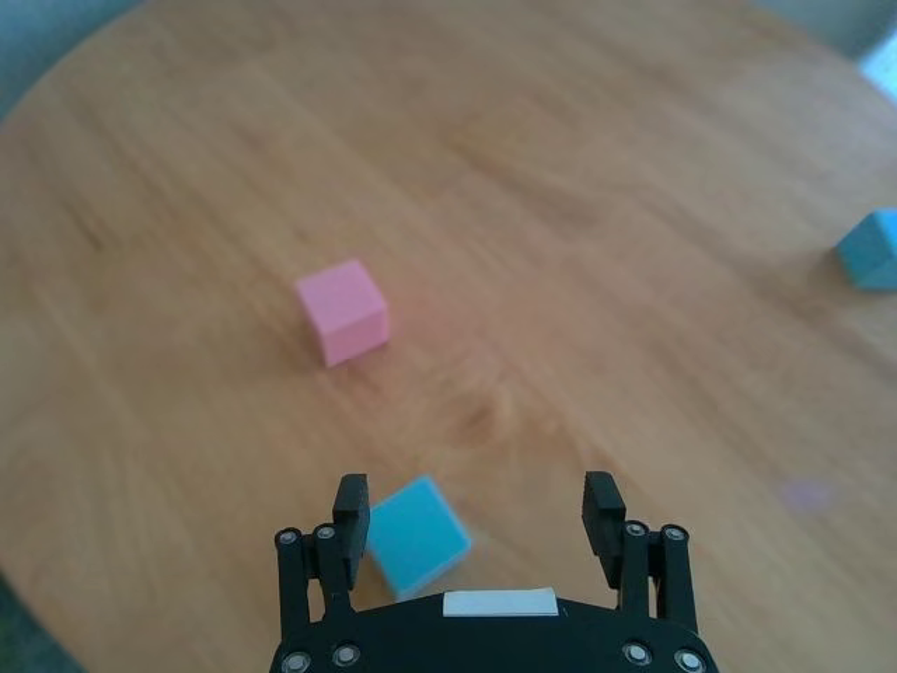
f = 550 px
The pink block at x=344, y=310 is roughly 32 mm across.
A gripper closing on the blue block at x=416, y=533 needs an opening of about 32 mm.
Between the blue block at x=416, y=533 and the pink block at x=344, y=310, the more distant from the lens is the pink block.
